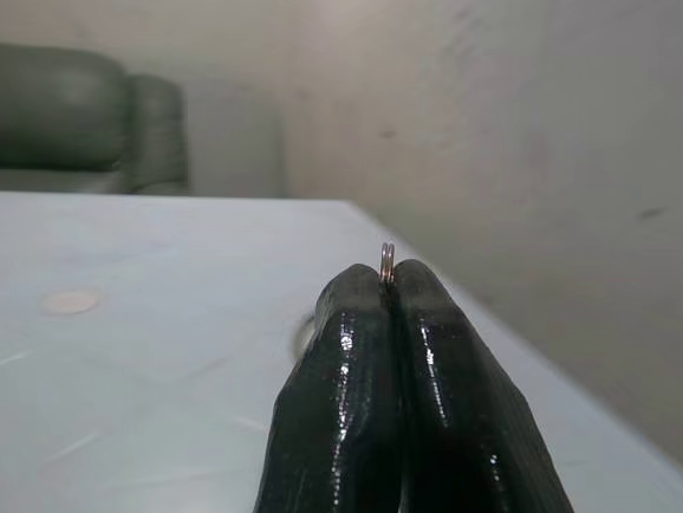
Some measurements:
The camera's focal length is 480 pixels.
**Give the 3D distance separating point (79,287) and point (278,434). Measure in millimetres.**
Approximately 472 mm.

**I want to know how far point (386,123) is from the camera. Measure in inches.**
Approximately 36.2 in.

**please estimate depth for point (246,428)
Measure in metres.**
Approximately 0.302 m.

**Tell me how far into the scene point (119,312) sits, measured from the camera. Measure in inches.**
Approximately 16.8 in.

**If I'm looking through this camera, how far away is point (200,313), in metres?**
Approximately 0.436 m.

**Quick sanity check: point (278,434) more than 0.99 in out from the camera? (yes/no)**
Yes.

